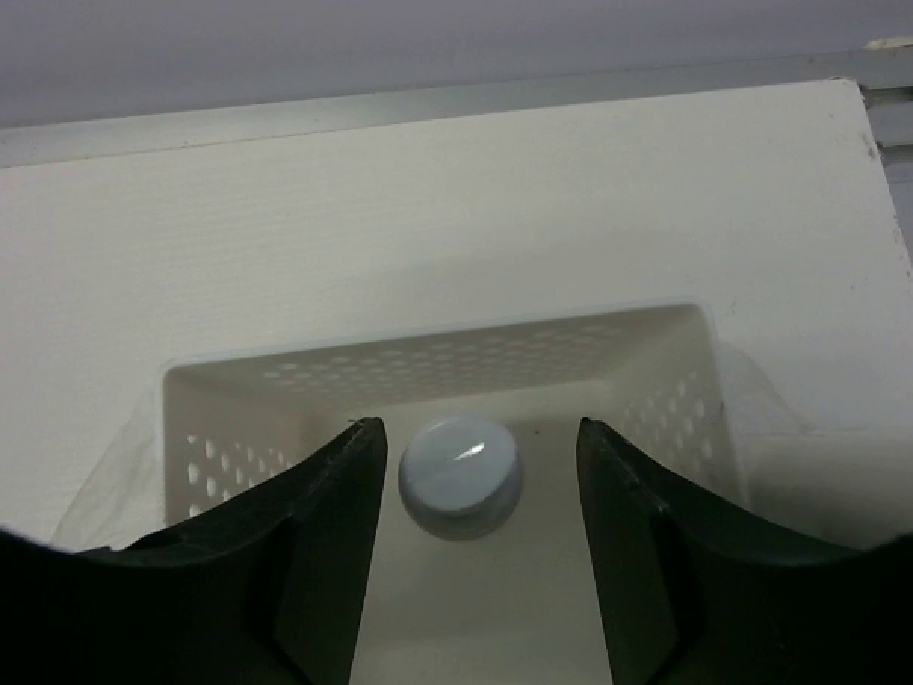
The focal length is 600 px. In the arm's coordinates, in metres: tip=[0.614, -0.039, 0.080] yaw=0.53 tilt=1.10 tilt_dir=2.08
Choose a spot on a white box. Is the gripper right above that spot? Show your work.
White box: at (454, 359)
Spot straight below the gripper: (476, 452)
Error right in the picture ≈ -0.006 m
Error up in the picture ≈ 0.018 m
Picture right, in the arm's axes = (cos(yaw), sin(yaw)) = (cos(0.53), sin(0.53)) = (0.863, 0.506)
Picture up, in the arm's axes = (-sin(yaw), cos(yaw)) = (-0.506, 0.863)
Move = error right · picture right + error up · picture up = -0.006 · (0.863, 0.506) + 0.018 · (-0.506, 0.863) = (-0.014, 0.012) m
Target = tip + move = (0.614, -0.039) + (-0.014, 0.012) = (0.600, -0.027) m
Length of the move = √((-0.014)² + 0.012²) = 0.018 m
Lined up (within 0.02 m)? 0.018 < 0.02, so yes
